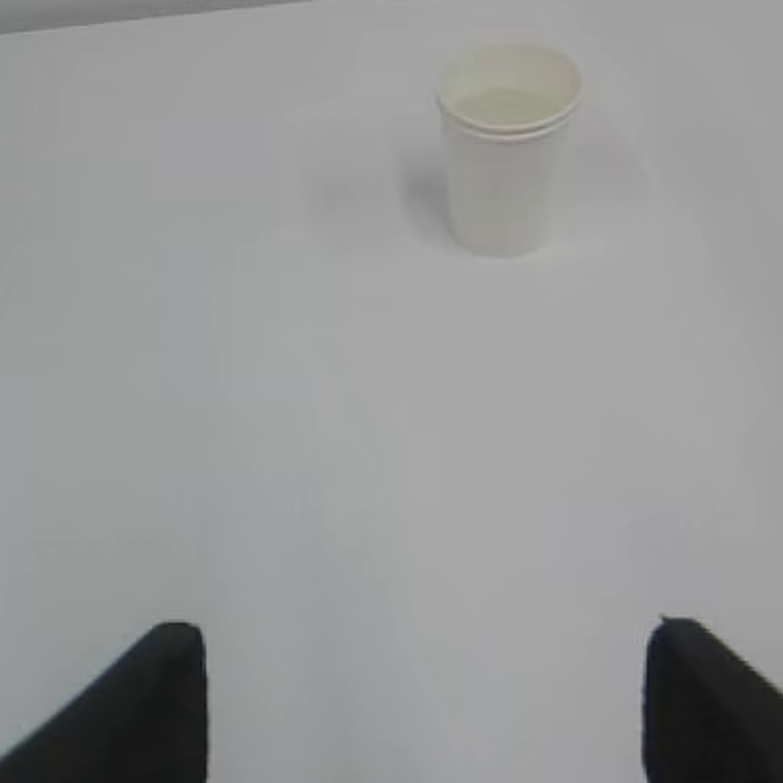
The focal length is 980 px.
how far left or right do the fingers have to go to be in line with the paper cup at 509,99 right by 4.4cm
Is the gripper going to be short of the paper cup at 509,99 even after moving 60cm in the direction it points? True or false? false
